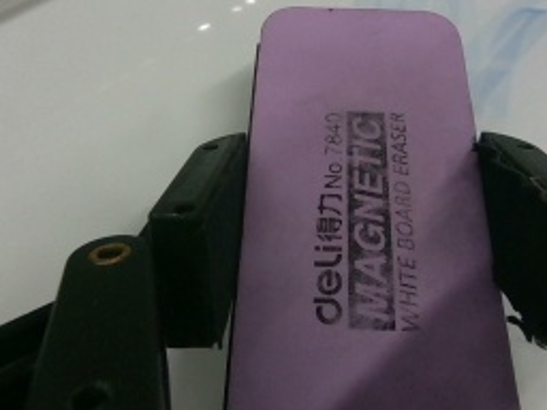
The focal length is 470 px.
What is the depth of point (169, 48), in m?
0.150
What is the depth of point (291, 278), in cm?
7.9
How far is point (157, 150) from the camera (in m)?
0.134
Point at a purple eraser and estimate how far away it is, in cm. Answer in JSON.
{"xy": [370, 329], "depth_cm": 7.6}
